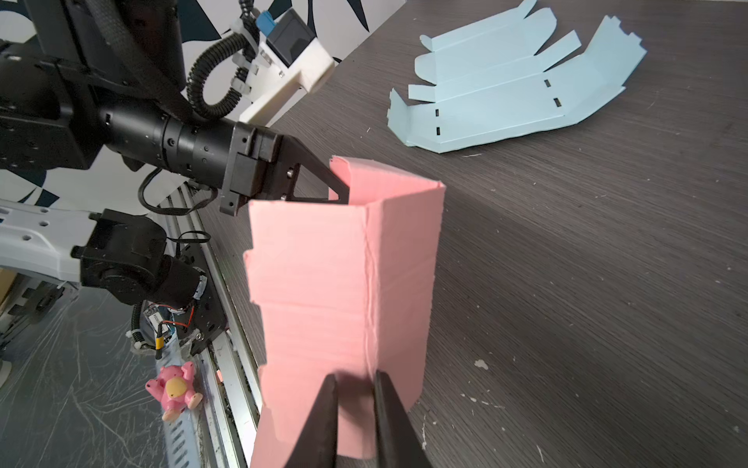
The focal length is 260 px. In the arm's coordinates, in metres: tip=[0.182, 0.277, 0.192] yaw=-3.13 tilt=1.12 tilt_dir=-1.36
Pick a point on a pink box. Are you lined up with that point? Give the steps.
Pink box: pixel (324, 283)
Going straight down, the gripper lands at: (362, 385)
Offset right in the picture ≈ -0.003 m
Offset up in the picture ≈ 0.026 m
Picture right, in the arm's axes = (cos(yaw), sin(yaw)) = (cos(-3.13), sin(-3.13)) = (-1.000, -0.012)
Picture up, in the arm's axes = (-sin(yaw), cos(yaw)) = (0.012, -1.000)
Move = offset right × picture right + offset up × picture up = -0.003 × (-1.000, -0.012) + 0.026 × (0.012, -1.000) = (0.003, -0.026) m
Goal = tip + move = (0.182, 0.277) + (0.003, -0.026) = (0.185, 0.251) m
Distance to move = √(0.003² + (-0.026)²) = 0.026 m
Lined up (within 0.02 m)? 0.026 ≥ 0.02, so no
